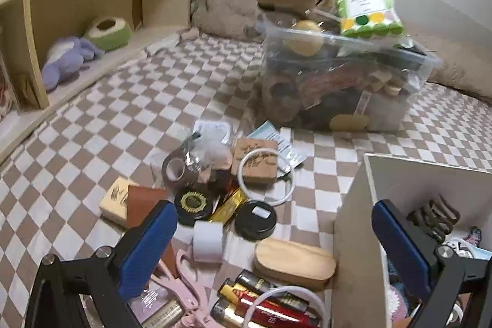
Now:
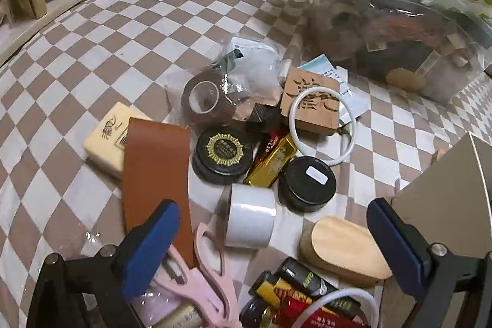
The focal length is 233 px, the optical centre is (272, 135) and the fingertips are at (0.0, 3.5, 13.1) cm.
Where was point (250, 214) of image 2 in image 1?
[206, 237]
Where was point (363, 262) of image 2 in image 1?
[300, 267]
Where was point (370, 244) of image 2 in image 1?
[304, 254]
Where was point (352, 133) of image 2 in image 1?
[292, 178]
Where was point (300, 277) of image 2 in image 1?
[253, 282]
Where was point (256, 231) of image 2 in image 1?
[210, 247]
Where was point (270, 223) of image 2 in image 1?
[220, 243]
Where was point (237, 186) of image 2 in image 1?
[198, 222]
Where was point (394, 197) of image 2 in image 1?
[335, 221]
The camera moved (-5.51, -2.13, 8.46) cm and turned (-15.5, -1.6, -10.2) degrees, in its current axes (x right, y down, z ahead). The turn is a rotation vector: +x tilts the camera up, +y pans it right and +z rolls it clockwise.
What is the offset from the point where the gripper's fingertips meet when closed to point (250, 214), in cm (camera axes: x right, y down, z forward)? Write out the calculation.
Same point in image 1: (206, 237)
Lens distortion: too large to triangulate
Estimated depth ~ 13.7 cm
Right of the camera ~ -1.3 cm
Down from the camera ~ 4.8 cm
From the fingertips = (right, down, depth) - fingertips = (-1.3, 4.8, 13.7) - (0.0, 3.5, 13.1) = (-1.3, 1.3, 0.6) cm
Would the fingertips close on that exact spot? maybe
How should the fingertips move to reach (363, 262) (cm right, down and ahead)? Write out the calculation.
Same point in image 1: (300, 267)
Lens distortion: too large to triangulate
Estimated depth ~ 15.3 cm
Right of the camera ~ 7.1 cm
Down from the camera ~ 9.9 cm
From the fingertips = (right, down, depth) - fingertips = (7.1, 9.9, 15.3) - (0.0, 3.5, 13.1) = (7.1, 6.4, 2.2) cm
Would the fingertips close on that exact spot? no
